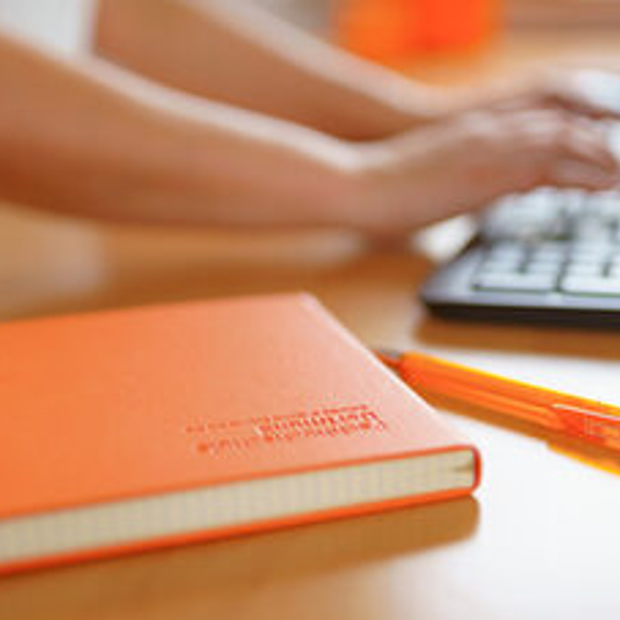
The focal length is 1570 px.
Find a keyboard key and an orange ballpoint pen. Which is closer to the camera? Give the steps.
Keyboard key: at (514, 282), depth ≈ 63.2 cm
Orange ballpoint pen: at (550, 408), depth ≈ 53.4 cm
Comparison: 53.4 < 63.2
Closer to the camera: orange ballpoint pen
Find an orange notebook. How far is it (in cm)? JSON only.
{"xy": [132, 438], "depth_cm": 47.9}
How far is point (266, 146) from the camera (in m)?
0.711
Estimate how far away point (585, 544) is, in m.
0.468
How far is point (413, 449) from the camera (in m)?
0.479
